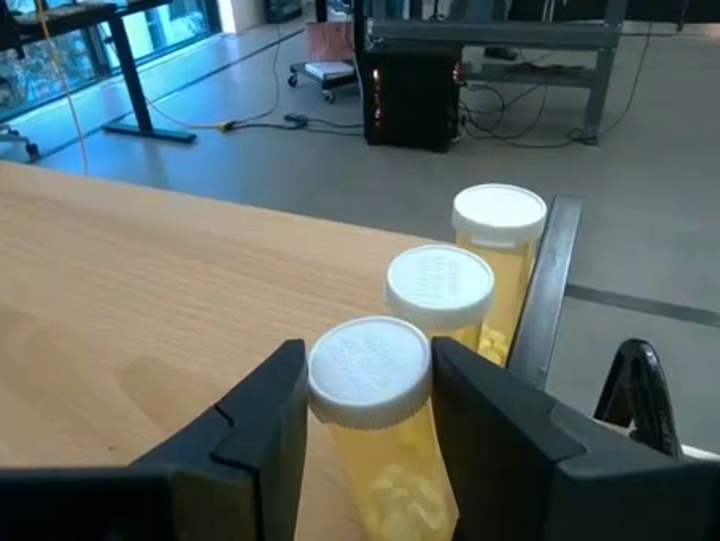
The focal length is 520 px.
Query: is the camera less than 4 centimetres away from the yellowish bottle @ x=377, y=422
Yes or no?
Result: No
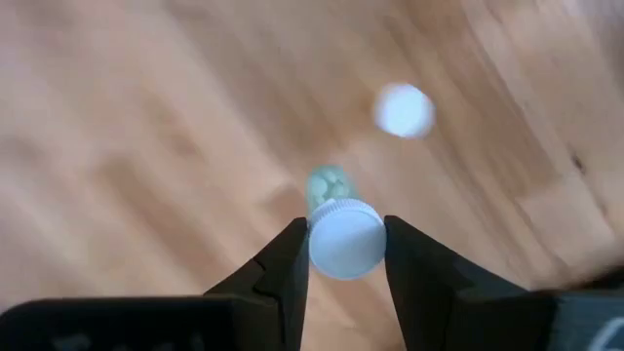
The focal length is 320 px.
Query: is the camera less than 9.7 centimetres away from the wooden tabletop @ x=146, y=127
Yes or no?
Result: No
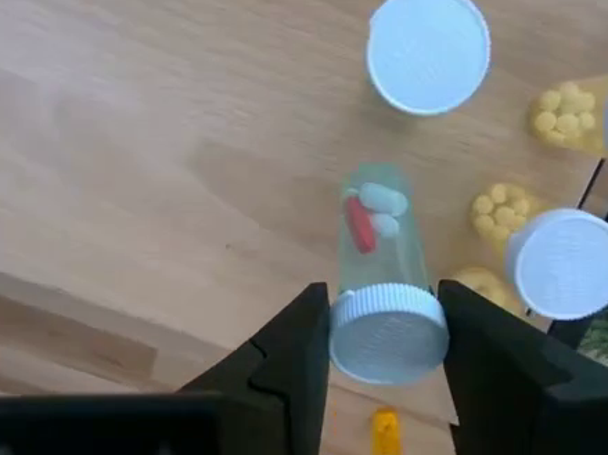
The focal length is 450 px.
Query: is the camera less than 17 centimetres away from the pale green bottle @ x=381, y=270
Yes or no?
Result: Yes
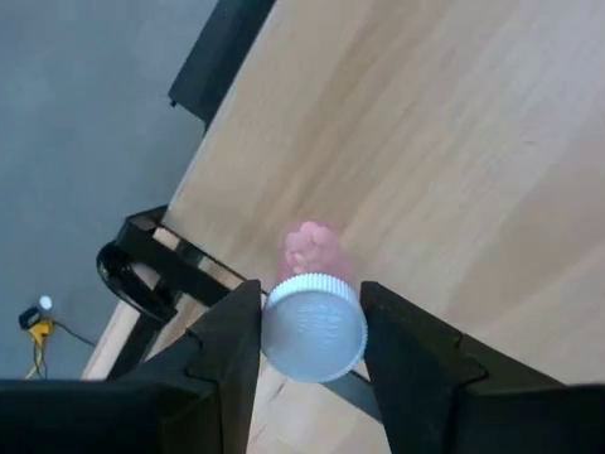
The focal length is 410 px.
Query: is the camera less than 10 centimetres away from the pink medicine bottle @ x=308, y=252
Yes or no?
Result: No
